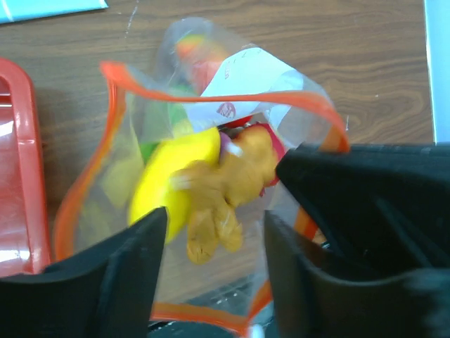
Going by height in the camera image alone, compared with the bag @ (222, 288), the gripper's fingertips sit higher.
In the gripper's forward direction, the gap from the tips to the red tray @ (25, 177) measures 5.3 cm.
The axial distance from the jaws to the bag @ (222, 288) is 4.5 cm.
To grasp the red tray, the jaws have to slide left.
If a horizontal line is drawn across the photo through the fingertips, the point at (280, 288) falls below it.
